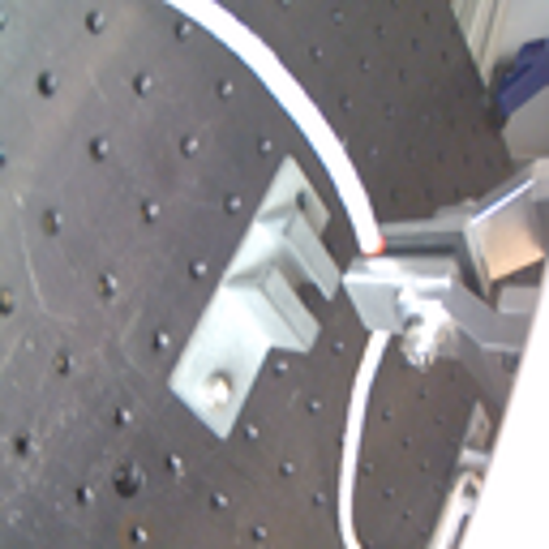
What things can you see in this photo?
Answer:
There is a white cable, a metal gripper, a grey metal bracket and a dark board full of holes.
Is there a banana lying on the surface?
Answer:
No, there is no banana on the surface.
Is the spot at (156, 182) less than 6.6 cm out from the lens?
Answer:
no
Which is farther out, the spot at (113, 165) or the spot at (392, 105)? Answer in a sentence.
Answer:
The spot at (392, 105) is the more distant one.
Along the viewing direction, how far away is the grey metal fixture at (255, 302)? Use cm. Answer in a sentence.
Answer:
The depth is 16.0 cm.
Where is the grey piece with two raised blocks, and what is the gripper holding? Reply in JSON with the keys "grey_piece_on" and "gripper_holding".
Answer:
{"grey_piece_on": "dark board with holes", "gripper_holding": "white cable"}
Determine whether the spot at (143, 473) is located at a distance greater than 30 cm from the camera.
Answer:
no
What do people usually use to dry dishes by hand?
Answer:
A dish towel
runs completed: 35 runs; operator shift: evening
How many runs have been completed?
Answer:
35 runs have been completed.
